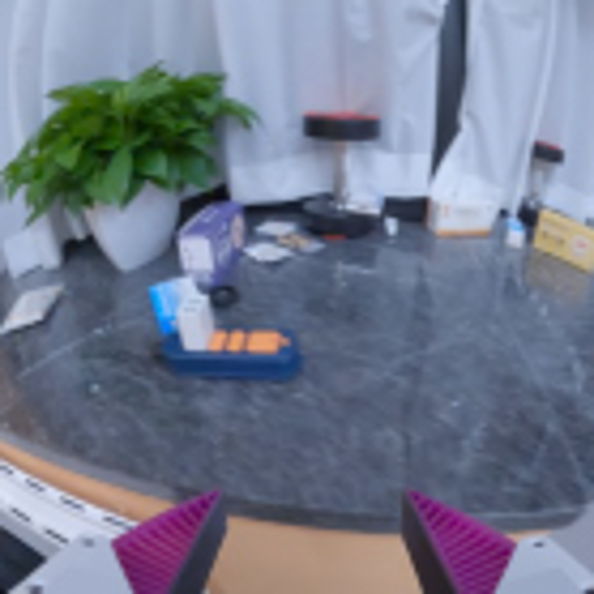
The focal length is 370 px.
Question: Estimate the real-world distance between point (570,147) and point (485,339). Report lengths in millimetres.
Answer: 982 mm

Question: Judge whether point (570,147) lies more than 600 mm away from the camera. True or false?
Answer: true

Question: Find the distance between point (485,339) and the camera. Report lengths in millimetres.
Answer: 496 mm

Question: Camera-to-point (104,523) range? Report lengths in millimetres.
Answer: 374 mm

Question: For point (271,339) and point (87,267), whose distance to the camera is larger?
Answer: point (87,267)

Question: Point (318,164) closer than point (420,79)? True or false?
Answer: false

Question: Determine the distance from point (87,267) to point (271,339). Report lengths in millimetres.
Answer: 555 mm

Question: Give me the direct distance from point (420,79) to point (318,164). Report lengths in millimetres.
Answer: 324 mm

